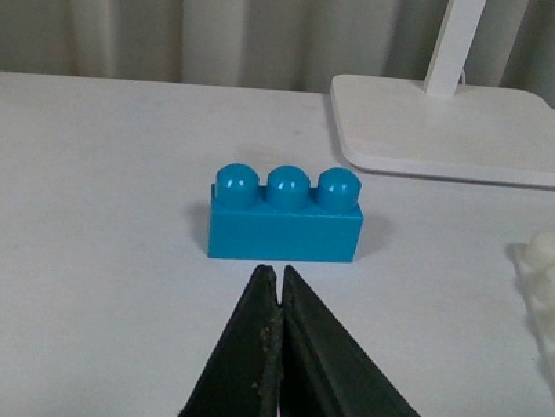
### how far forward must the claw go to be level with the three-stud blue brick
That'd be 207 millimeters.

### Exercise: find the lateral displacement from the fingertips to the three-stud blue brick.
Roughly 34 millimeters right.

